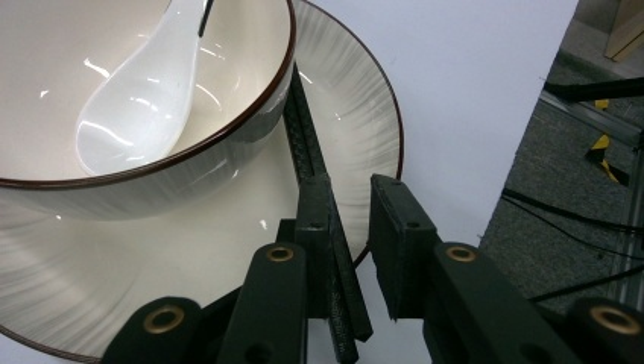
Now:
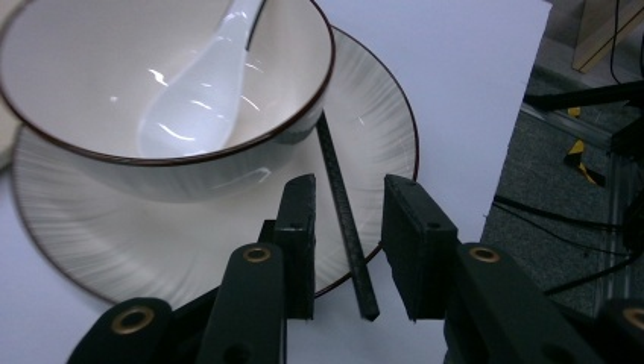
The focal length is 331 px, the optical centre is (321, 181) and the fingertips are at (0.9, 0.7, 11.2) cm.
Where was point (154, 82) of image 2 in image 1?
[94, 72]
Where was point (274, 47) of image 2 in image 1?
[234, 25]
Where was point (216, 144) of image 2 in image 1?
[165, 146]
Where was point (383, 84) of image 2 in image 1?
[372, 76]
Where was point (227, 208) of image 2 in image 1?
[181, 218]
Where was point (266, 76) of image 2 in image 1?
[227, 63]
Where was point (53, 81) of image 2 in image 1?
out of view
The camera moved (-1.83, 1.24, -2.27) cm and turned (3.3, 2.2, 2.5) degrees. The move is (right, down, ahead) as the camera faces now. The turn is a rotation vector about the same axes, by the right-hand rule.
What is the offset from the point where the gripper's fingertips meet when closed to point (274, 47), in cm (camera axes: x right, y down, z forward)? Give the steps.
Match in image 1: (234, 25)
Lens distortion: small
Corrected for the turn = (234, 25) rotated by (-3.3, -2.2, -2.5) degrees = (216, 50)
Shift in x = 216 - 274 = -58 px
Pixels from centre = 216 - 321 = -105 px
Depth = (focal length * move right - pixels from centre * move ahead) / shift = (331 * (-1.83) - (-105) * (-2.27)) / (-58) = (-605.73 - 238.35) / (-58) = -844.08 / (-58) = 14.6 cm
Right of the camera = (x - centre x) * depth / focal length = (274 - 321) * 14.6 / 331 = -2.1 cm
Down from the camera = (y - centre y) * depth / focal length = (47 - 181) * 14.6 / 331 = -5.9 cm
From the fingertips = (right, down, depth) - fingertips = (-2.1, -5.9, 14.6) - (0.9, 0.7, 11.2) = (-3.0, -6.6, 3.4) cm
Between the fingers? no
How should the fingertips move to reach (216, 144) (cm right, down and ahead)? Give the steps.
Match in image 1: (165, 146)
Lens distortion: small
Corrected for the turn = (165, 146) rotated by (-3.3, -2.2, -2.5) degrees = (149, 172)
Shift in x = 149 - 216 = -67 px
Pixels from centre = 149 - 321 = -172 px
Depth = (focal length * move right - pixels from centre * move ahead) / shift = (331 * (-1.83) - (-172) * (-2.27)) / (-67) = (-605.73 - 390.44) / (-67) = -996.17 / (-67) = 14.9 cm
Right of the camera = (x - centre x) * depth / focal length = (216 - 321) * 14.9 / 331 = -4.7 cm
Down from the camera = (y - centre y) * depth / focal length = (144 - 181) * 14.9 / 331 = -1.7 cm
From the fingertips = (right, down, depth) - fingertips = (-4.7, -1.7, 14.9) - (0.9, 0.7, 11.2) = (-5.6, -2.4, 3.7) cm
Between the fingers? no
